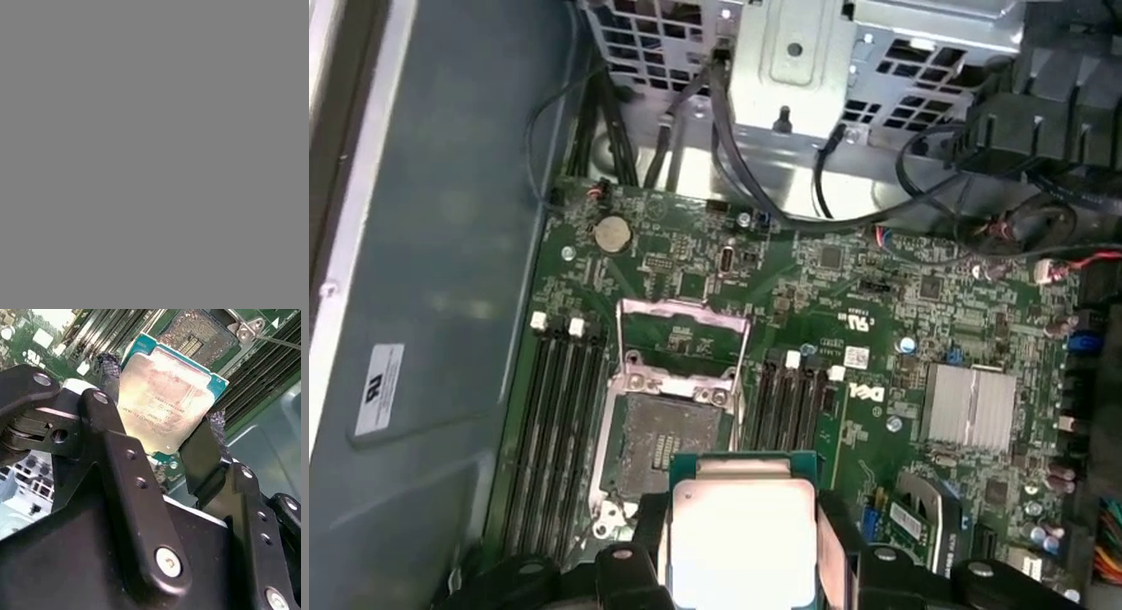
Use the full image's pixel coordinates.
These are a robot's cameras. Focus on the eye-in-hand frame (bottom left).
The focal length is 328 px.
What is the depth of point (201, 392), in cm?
14.0
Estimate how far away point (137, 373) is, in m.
0.136
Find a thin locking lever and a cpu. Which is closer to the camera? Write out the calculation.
Thin locking lever: pixel (290, 344), depth: about 25.0 cm
Cpu: pixel (168, 396), depth: about 14.1 cm
Depths: 14.1 < 25.0
Closer: cpu
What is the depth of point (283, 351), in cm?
25.6
